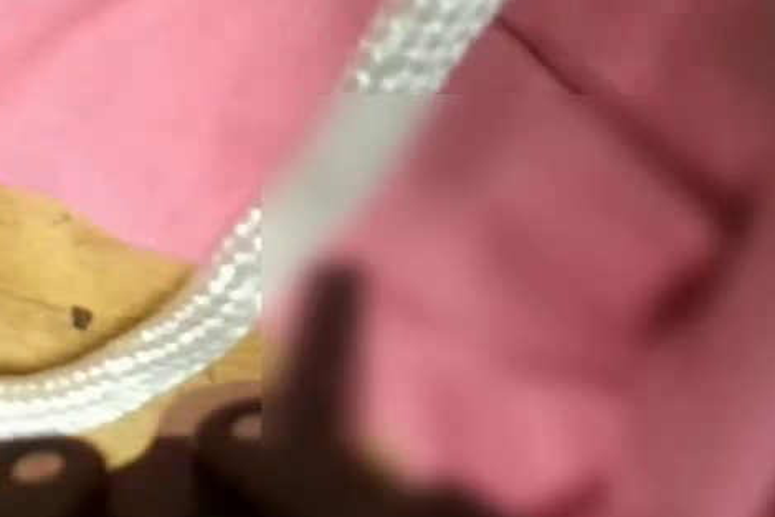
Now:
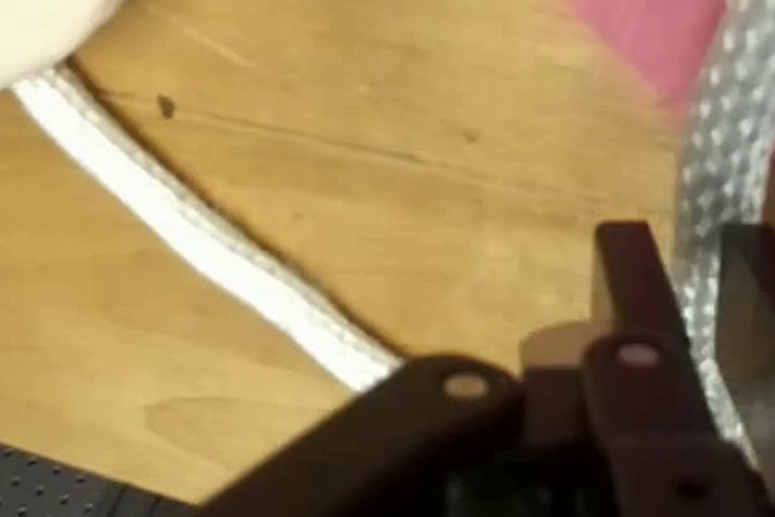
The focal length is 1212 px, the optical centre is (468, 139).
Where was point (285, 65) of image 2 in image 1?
out of view
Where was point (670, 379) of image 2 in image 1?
on the gripper
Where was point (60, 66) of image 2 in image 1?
out of view
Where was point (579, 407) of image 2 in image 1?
on the gripper
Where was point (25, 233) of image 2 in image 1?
out of view
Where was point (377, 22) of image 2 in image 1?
out of view
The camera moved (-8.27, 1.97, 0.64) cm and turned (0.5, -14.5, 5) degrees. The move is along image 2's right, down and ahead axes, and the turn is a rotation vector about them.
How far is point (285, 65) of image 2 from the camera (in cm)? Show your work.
Same point in image 1: out of view, so can't triangulate
Depth by eye ≈ 27.5 cm
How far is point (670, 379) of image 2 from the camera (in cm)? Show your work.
Same point in image 1: it moves with the camera, so can't triangulate
Depth by eye ≈ 12.4 cm
